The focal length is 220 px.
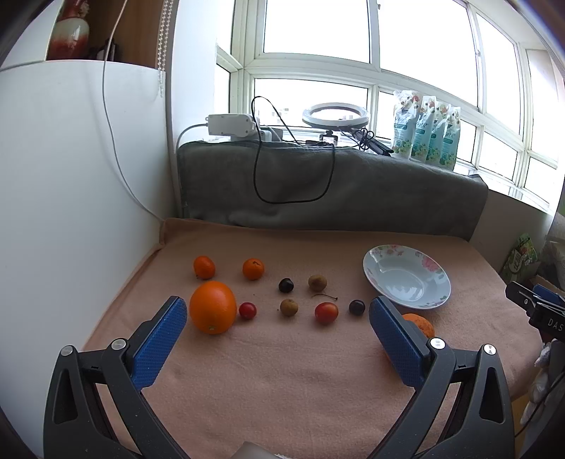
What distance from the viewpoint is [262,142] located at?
39.8cm

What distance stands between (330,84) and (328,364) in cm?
125.0

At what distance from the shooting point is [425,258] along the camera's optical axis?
1.215 ft

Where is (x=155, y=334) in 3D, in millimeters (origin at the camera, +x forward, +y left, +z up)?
(73, 51, -42)

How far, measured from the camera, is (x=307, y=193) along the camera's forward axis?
0.440 metres

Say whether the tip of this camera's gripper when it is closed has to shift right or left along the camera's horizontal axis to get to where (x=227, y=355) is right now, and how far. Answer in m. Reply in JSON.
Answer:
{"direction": "left", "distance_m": 0.063}

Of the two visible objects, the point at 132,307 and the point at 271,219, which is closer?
the point at 132,307

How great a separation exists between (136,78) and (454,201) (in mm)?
755

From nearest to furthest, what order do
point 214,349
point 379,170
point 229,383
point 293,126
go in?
point 229,383 < point 214,349 < point 379,170 < point 293,126

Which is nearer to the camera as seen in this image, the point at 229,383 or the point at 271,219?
the point at 229,383

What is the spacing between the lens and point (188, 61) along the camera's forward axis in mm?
384

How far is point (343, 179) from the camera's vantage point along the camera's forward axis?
1.381ft

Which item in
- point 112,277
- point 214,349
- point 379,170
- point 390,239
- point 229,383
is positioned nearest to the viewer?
point 229,383

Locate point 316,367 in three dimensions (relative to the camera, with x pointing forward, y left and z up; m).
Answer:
(0.221, -0.045, -0.157)

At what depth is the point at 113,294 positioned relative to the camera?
0.905ft

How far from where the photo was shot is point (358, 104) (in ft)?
3.297

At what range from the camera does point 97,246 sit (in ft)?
0.792

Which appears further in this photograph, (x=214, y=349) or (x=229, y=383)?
(x=214, y=349)

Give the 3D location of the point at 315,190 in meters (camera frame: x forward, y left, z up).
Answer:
(0.435, -0.075, 0.091)

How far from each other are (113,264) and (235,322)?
8.76 inches

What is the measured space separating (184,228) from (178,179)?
0.376 ft

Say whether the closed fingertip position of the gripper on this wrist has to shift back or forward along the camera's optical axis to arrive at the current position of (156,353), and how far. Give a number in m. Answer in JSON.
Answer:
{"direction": "back", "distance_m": 0.060}

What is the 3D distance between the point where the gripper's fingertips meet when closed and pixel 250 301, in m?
0.207

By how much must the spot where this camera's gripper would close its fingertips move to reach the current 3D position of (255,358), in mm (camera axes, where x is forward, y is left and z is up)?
(103, 28, -117)

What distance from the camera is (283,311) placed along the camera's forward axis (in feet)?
0.968

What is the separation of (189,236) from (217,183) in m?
0.132

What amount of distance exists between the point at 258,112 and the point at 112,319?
1.174 metres
